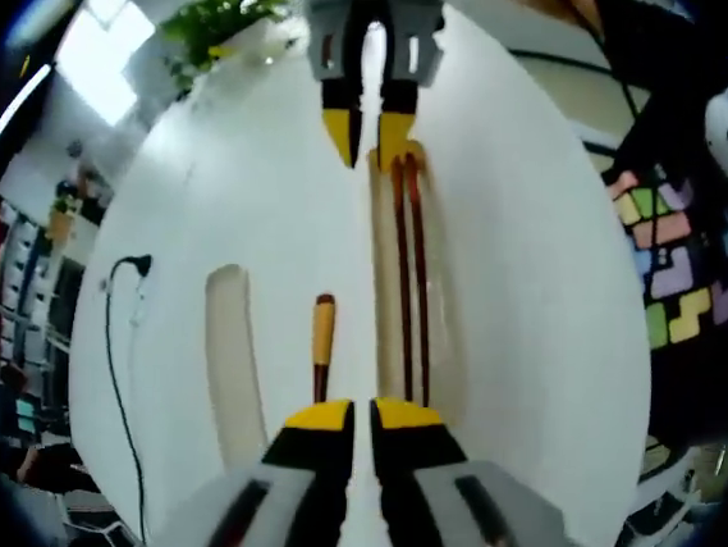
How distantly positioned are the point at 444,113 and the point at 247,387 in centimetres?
33.9

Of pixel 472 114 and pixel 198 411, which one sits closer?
pixel 198 411

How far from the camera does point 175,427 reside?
0.20 metres

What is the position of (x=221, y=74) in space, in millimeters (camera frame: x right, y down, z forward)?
(-512, -721, 666)

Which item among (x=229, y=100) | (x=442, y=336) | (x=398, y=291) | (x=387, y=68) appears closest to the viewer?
(x=387, y=68)

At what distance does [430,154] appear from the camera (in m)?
0.23

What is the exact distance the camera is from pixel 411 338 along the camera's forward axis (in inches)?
6.93

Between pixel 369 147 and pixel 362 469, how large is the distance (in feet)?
0.95

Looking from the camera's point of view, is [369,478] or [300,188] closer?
[369,478]

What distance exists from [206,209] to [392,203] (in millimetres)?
255

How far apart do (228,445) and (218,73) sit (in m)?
1.16

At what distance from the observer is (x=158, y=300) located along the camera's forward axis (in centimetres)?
28.2

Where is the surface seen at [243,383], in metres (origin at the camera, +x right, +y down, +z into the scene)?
(-0.104, 0.094, 0.200)

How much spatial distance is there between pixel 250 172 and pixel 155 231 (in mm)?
220

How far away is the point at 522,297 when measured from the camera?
0.537 ft

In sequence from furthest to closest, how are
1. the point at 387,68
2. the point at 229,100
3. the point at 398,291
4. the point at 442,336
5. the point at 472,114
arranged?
the point at 229,100, the point at 472,114, the point at 398,291, the point at 442,336, the point at 387,68

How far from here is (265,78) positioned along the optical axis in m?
0.46

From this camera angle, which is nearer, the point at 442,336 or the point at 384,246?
the point at 442,336

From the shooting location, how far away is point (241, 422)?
0.19m

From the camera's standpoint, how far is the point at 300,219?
0.25 metres

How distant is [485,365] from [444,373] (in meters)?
0.03

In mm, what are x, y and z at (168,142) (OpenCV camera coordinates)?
(-545, -368, 532)

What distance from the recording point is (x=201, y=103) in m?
0.58
